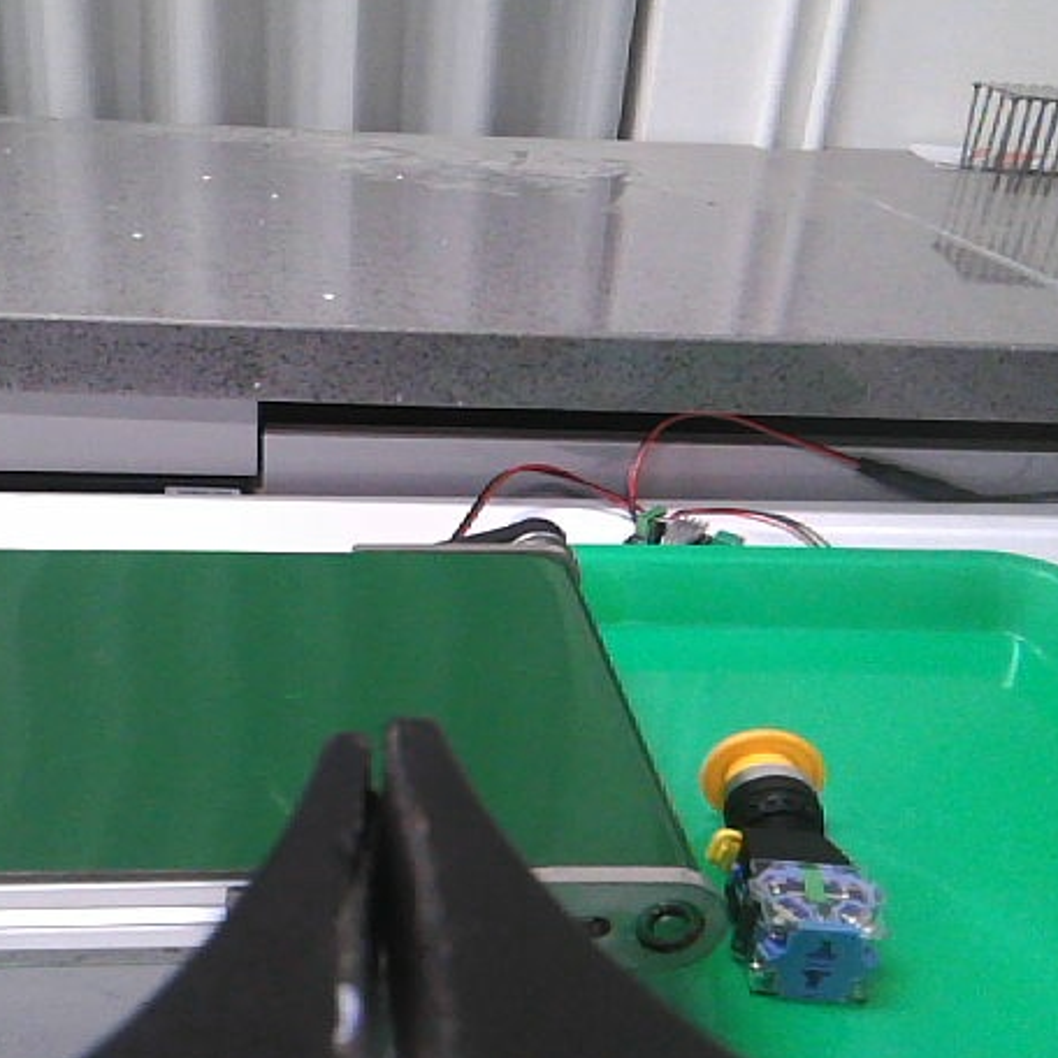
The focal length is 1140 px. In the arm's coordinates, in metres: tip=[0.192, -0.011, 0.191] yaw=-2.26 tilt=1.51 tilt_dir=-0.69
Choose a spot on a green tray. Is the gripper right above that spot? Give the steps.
Green tray: at (959, 720)
Where the gripper would land: below the picture
Error right in the picture ≈ 0.214 m
Error up in the picture ≈ 0.268 m
Picture right, in the arm's axes = (cos(yaw), sin(yaw)) = (cos(-2.26), sin(-2.26)) = (-0.636, -0.772)
Picture up, in the arm's axes = (-sin(yaw), cos(yaw)) = (0.772, -0.636)
Move = error right × picture right + error up × picture up = 0.214 × (-0.636, -0.772) + 0.268 × (0.772, -0.636) = (0.071, -0.336) m
Goal = tip + move = (0.192, -0.011) + (0.071, -0.336) = (0.263, -0.347) m
Length of the move = √(0.071² + (-0.336)²) = 0.343 m
Lined up (within 0.02 m)? 0.343 ≥ 0.02, so no
